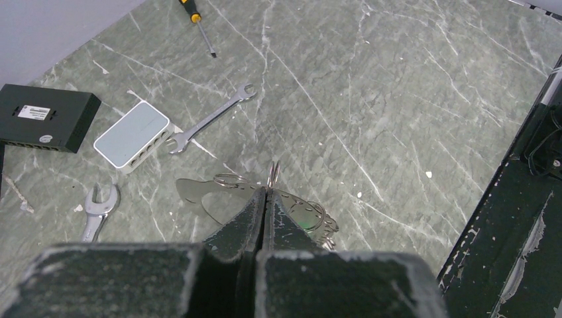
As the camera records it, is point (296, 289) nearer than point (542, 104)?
Yes

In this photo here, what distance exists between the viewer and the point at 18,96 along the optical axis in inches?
18.17

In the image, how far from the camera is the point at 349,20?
54.0 cm

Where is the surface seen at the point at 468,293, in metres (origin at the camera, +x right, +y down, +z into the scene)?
(0.227, 0.160, 0.341)

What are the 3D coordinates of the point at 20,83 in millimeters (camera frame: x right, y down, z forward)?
(-459, -137, 499)

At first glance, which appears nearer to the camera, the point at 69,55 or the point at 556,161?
the point at 556,161

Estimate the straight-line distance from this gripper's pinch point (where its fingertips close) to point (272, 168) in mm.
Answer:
270

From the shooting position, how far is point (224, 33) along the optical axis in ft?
1.763

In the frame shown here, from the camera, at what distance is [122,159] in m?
0.411

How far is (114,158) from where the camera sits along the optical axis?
1.351 ft

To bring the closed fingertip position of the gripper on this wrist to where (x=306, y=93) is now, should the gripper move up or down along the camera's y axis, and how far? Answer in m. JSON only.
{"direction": "up", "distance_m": 0.130}

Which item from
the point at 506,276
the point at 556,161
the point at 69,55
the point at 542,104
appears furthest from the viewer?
the point at 69,55

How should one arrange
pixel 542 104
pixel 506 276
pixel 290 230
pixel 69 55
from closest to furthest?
1. pixel 290 230
2. pixel 506 276
3. pixel 542 104
4. pixel 69 55

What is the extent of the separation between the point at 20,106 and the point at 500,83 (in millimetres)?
782

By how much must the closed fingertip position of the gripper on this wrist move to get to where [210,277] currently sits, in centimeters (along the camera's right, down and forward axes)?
(-0.4, -0.1, -10.9)

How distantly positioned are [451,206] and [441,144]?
0.311 ft

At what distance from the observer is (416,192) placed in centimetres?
39.7

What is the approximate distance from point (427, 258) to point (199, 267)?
39.6 cm

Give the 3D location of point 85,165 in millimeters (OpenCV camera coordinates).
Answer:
(-298, 8, 432)

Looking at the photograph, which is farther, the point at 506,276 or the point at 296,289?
the point at 506,276

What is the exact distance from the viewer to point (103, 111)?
473mm

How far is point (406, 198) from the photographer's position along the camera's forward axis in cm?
39.4

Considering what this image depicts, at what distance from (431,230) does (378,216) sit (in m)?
0.070

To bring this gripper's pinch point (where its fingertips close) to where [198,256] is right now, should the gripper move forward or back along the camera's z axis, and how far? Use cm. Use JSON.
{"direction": "back", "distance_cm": 11.4}

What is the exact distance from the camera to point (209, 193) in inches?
15.99

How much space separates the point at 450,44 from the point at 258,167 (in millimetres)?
413

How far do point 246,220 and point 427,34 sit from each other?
22.29 inches
